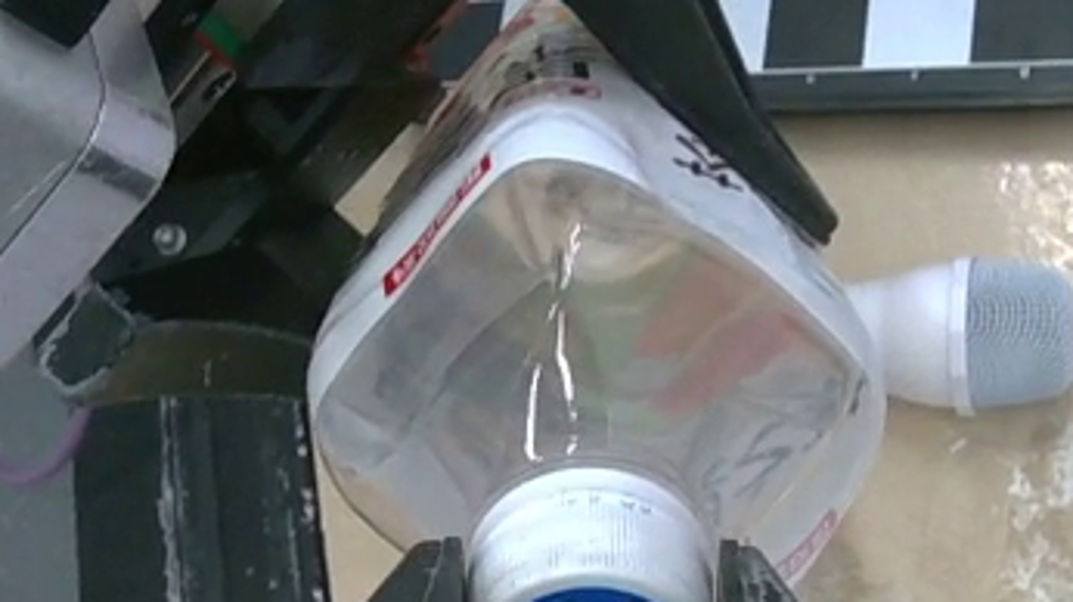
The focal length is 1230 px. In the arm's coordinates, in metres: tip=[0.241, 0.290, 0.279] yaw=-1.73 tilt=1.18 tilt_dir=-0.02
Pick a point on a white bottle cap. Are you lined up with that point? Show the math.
White bottle cap: at (593, 560)
Spot straight below the gripper: (596, 572)
Error right in the picture ≈ 0.006 m
Error up in the picture ≈ -0.002 m
Picture right, in the arm's axes = (cos(yaw), sin(yaw)) = (cos(-1.73), sin(-1.73)) = (-0.159, -0.987)
Picture up, in the arm's axes = (-sin(yaw), cos(yaw)) = (0.987, -0.159)
Move = error right × picture right + error up × picture up = 0.006 × (-0.159, -0.987) + (-0.002) × (0.987, -0.159) = (-0.003, -0.006) m
Target = tip + move = (0.241, 0.290) + (-0.003, -0.006) = (0.238, 0.284) m
Distance to move = √((-0.003)² + (-0.006)²) = 0.007 m
Lined up (within 0.02 m)? 0.007 < 0.02, so yes
